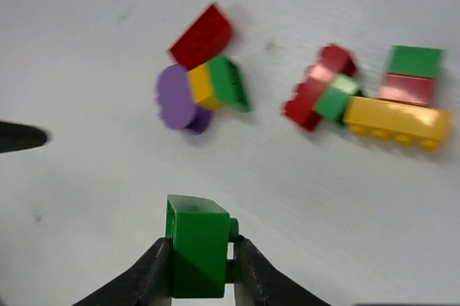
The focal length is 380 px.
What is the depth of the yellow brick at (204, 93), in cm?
33.7
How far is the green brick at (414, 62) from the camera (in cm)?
25.8
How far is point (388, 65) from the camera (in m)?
0.260
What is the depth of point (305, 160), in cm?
31.7
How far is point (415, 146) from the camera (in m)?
0.275
